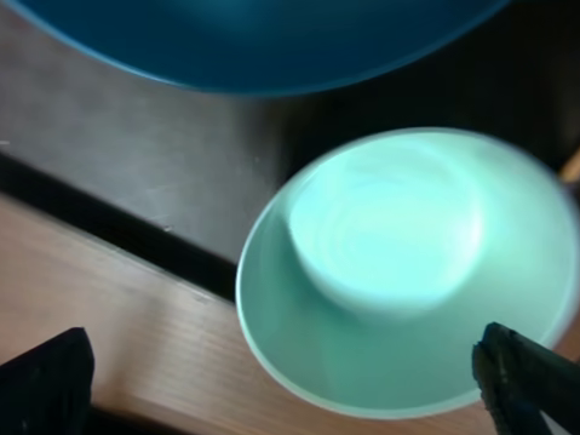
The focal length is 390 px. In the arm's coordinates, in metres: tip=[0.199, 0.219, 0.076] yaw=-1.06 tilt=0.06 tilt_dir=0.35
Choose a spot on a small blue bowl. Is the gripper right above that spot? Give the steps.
Small blue bowl: at (258, 47)
Where the gripper would land: (276, 233)
Gap right in the image ≈ -0.006 m
Gap up in the image ≈ 0.072 m
Image right, in the arm's axes = (cos(yaw), sin(yaw)) = (cos(-1.06), sin(-1.06)) = (0.489, -0.872)
Image up, in the arm's axes = (-sin(yaw), cos(yaw)) = (0.872, 0.489)
Move = gap right × image right + gap up × image up = -0.006 × (0.489, -0.872) + 0.072 × (0.872, 0.489) = (0.060, 0.040) m
Target = tip + move = (0.199, 0.219) + (0.060, 0.040) = (0.259, 0.259) m
Length of the move = √(0.060² + 0.040²) = 0.072 m
Lined up (within 0.02 m)? 0.072 ≥ 0.02, so no
